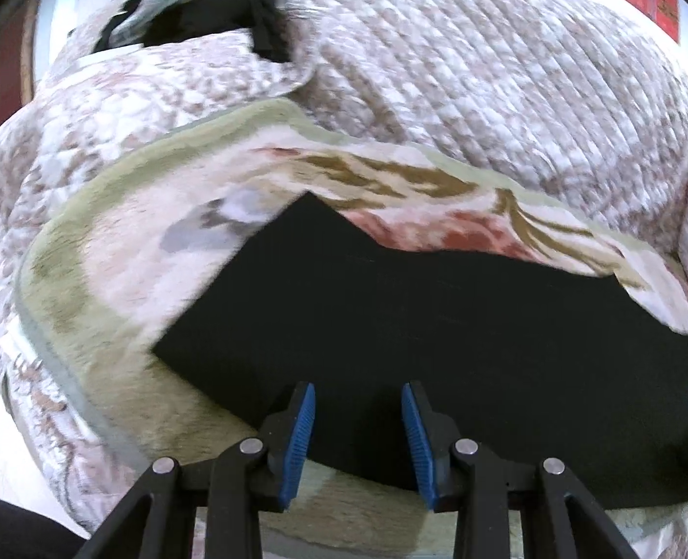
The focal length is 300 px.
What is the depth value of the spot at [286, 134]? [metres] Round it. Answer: It's 0.37 metres away.
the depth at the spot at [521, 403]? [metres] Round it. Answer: About 0.13 metres from the camera.
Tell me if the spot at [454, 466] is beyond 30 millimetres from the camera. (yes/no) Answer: Yes
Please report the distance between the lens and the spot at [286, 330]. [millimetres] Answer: Around 138 millimetres.
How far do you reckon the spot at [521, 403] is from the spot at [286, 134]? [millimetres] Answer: Around 395 millimetres, point to point.
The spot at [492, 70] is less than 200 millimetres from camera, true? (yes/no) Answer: No
